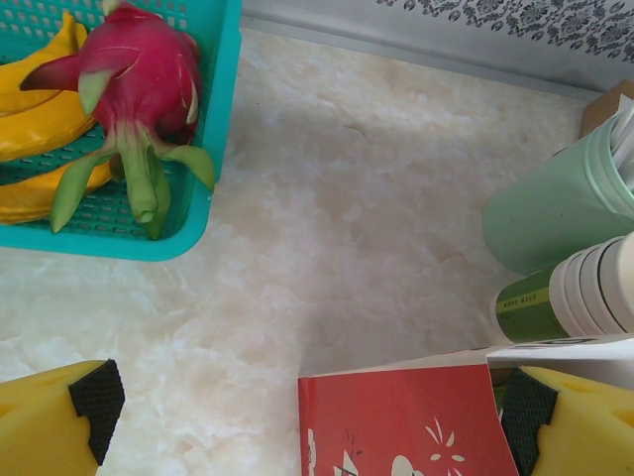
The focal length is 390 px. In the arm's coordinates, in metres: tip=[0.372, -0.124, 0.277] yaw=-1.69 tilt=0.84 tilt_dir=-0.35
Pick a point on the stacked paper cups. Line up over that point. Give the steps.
Stacked paper cups: pixel (584, 297)
Going straight down, the gripper lands at: (236, 385)
Error right in the picture ≈ 0.238 m
Error up in the picture ≈ 0.061 m
Picture right, in the arm's axes = (cos(yaw), sin(yaw)) = (cos(-1.69), sin(-1.69)) = (-0.119, -0.993)
Picture up, in the arm's axes = (-sin(yaw), cos(yaw)) = (0.993, -0.119)
Move = error right × picture right + error up × picture up = 0.238 × (-0.119, -0.993) + 0.061 × (0.993, -0.119) = (0.032, -0.244) m
Target = tip + move = (0.372, -0.124) + (0.032, -0.244) = (0.404, -0.368) m
Length of the move = √(0.032² + (-0.244)²) = 0.246 m
Lined up already (within 0.02 m)? 0.246 ≥ 0.02, so no
